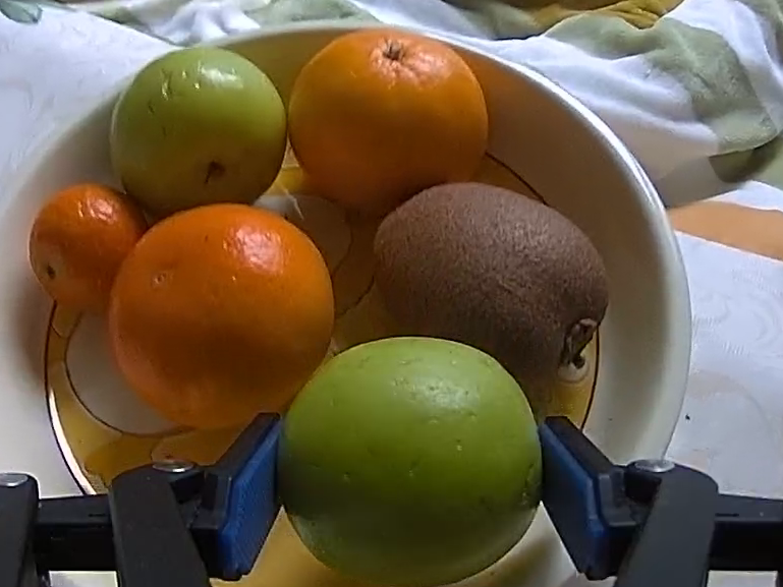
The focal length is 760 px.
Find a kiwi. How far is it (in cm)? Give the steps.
Pixel: (490, 273)
Edges: (381, 223), (594, 339)
Span in the image = √((594 - 381)² + (339 - 223)²) = 243 px
Real span ≈ 6.0 cm
Distance = focal length · real span / span in the image = 760 · 6.0 / 243 = 18.8 cm
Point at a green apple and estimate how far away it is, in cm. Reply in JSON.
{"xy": [200, 130], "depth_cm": 19.6}
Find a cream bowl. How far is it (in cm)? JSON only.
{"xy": [663, 278], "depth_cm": 18.3}
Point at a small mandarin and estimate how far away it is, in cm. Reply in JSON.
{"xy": [82, 247], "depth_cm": 18.9}
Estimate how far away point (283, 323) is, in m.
0.168
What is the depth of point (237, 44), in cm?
23.8
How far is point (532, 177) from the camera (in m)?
0.223
